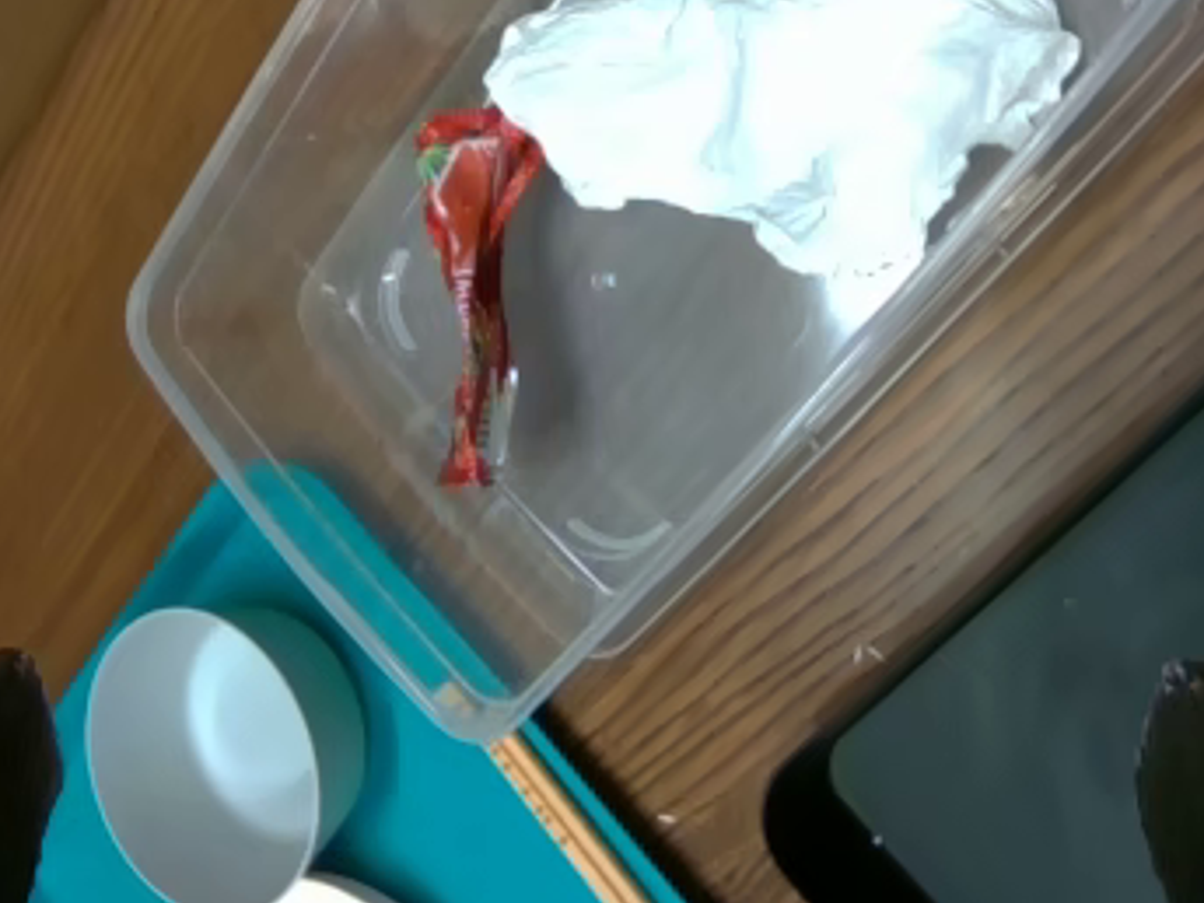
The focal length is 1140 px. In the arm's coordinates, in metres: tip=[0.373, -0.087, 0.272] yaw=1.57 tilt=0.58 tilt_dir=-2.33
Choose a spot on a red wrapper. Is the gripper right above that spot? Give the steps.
Red wrapper: at (481, 159)
Going straight down, the gripper lands at: (988, 378)
Offset right in the image ~ -0.167 m
Offset up in the image ~ 0.070 m
Image right, in the arm's axes = (cos(yaw), sin(yaw)) = (cos(1.57), sin(1.57)) = (0.001, 1.000)
Image up, in the arm's axes = (-sin(yaw), cos(yaw)) = (-1.000, 0.001)
Move = offset right * image right + offset up * image up = -0.167 * (0.001, 1.000) + 0.070 * (-1.000, 0.001) = (-0.070, -0.167) m
Goal = tip + move = (0.373, -0.087) + (-0.070, -0.167) = (0.303, -0.254) m
Distance to move = sqrt((-0.070)**2 + (-0.167)**2) = 0.181 m
Lined up (within 0.02 m)? 0.181 >= 0.02, so no
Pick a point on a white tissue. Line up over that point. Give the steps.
White tissue: at (785, 106)
Going straight down, the gripper lands at: (988, 378)
Offset right in the image ~ -0.055 m
Offset up in the image ~ 0.082 m
Image right, in the arm's axes = (cos(yaw), sin(yaw)) = (cos(1.57), sin(1.57)) = (0.001, 1.000)
Image up, in the arm's axes = (-sin(yaw), cos(yaw)) = (-1.000, 0.001)
Move = offset right * image right + offset up * image up = -0.055 * (0.001, 1.000) + 0.082 * (-1.000, 0.001) = (-0.082, -0.055) m
Goal = tip + move = (0.373, -0.087) + (-0.082, -0.055) = (0.291, -0.142) m
Distance to move = sqrt((-0.082)**2 + (-0.055)**2) = 0.099 m
Lined up before the move (within 0.02 m)? 0.099 >= 0.02, so no
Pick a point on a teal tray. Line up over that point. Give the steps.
Teal tray: at (442, 841)
Going straight down, the gripper lands at: (988, 378)
Offset right in the image ~ -0.199 m
Offset up in the image ~ -0.194 m
Image right, in the arm's axes = (cos(yaw), sin(yaw)) = (cos(1.57), sin(1.57)) = (0.001, 1.000)
Image up, in the arm's axes = (-sin(yaw), cos(yaw)) = (-1.000, 0.001)
Move = offset right * image right + offset up * image up = -0.199 * (0.001, 1.000) + (-0.194) * (-1.000, 0.001) = (0.194, -0.199) m
Goal = tip + move = (0.373, -0.087) + (0.194, -0.199) = (0.567, -0.286) m
Distance to move = sqrt(0.194**2 + (-0.199)**2) = 0.278 m
Lined up before the move (within 0.02 m)? 0.278 >= 0.02, so no
